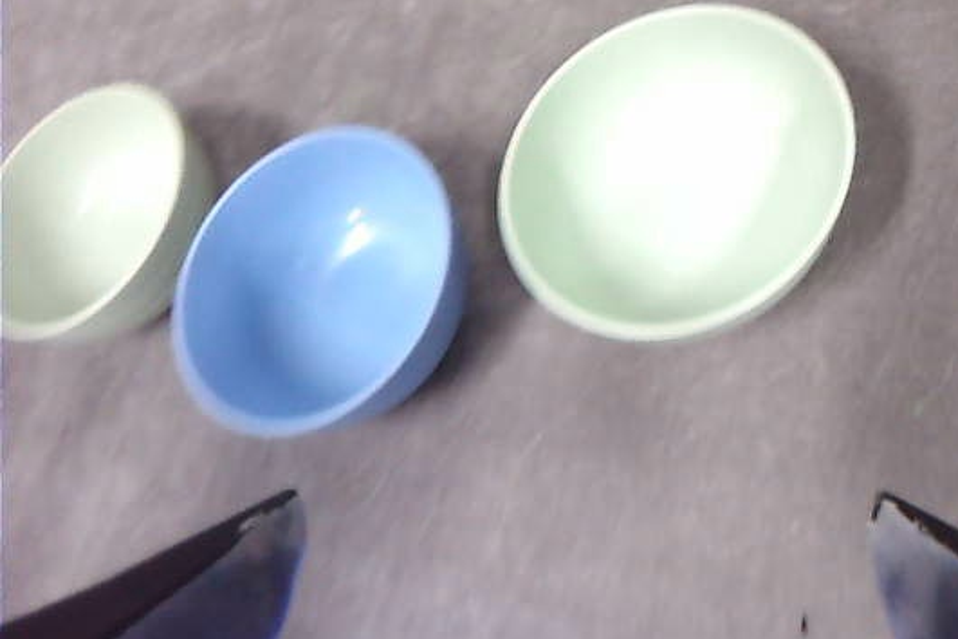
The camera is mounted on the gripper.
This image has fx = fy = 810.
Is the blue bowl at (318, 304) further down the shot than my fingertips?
no
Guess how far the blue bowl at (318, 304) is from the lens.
about 404 mm
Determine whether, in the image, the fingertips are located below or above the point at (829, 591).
above
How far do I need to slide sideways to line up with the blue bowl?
left: 135 mm
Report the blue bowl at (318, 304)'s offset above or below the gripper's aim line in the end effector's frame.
down: 50 mm
